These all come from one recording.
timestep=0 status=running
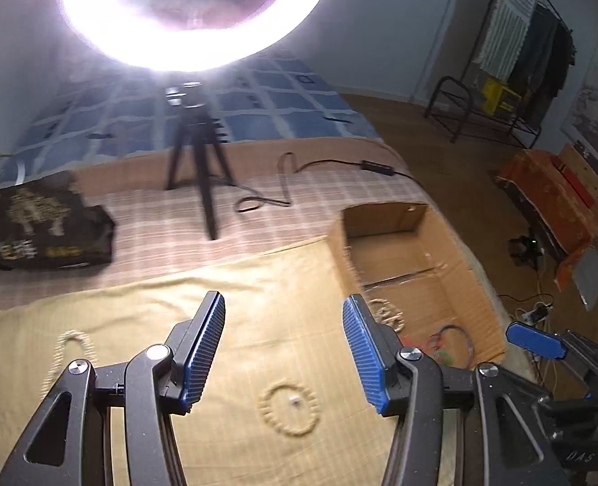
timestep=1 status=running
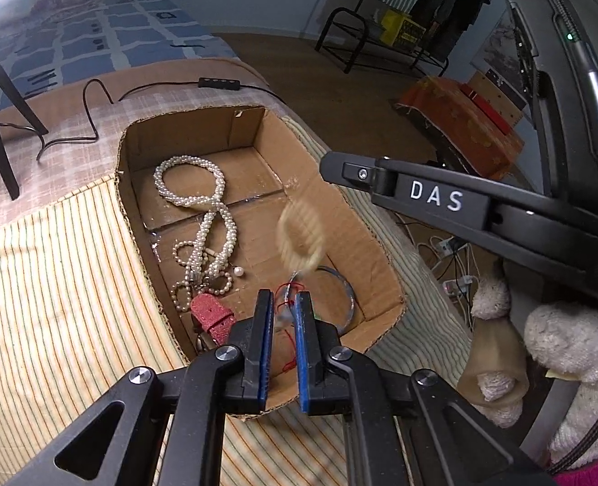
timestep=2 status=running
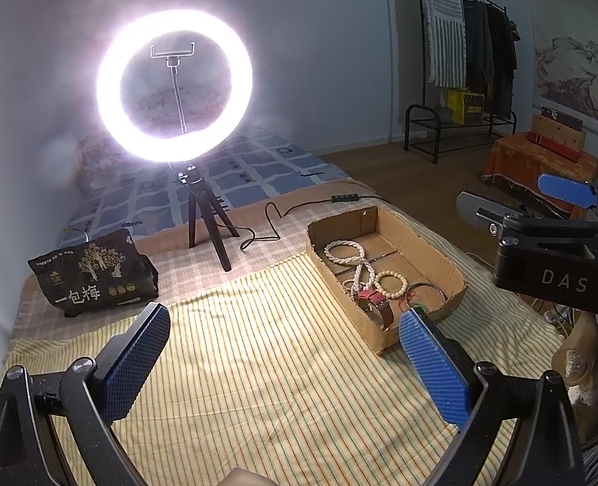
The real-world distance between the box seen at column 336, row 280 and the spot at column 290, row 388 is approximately 16.1 cm.
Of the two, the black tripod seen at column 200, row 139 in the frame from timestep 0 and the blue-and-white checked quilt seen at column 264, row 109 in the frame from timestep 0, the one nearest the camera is the black tripod.
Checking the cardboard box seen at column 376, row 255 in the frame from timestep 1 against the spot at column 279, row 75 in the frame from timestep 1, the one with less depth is the cardboard box seen at column 376, row 255 in the frame from timestep 1.
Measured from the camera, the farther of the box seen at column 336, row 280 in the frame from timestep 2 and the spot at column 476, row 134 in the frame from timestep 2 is the spot at column 476, row 134 in the frame from timestep 2.
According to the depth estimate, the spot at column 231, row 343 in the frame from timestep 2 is 38.1 cm from the camera.
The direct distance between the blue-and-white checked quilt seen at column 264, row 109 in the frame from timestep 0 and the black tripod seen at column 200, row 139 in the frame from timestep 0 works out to 41.5 cm.
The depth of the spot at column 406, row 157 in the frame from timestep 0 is 128.6 cm.
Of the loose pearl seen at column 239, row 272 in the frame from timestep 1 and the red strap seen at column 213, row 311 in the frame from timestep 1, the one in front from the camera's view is the red strap.
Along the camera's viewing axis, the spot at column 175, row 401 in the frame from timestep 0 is 6.2 cm out.
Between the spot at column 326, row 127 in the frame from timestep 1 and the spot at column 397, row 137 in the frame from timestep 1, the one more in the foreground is the spot at column 326, row 127 in the frame from timestep 1.
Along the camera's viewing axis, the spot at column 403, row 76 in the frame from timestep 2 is 189.3 cm out.
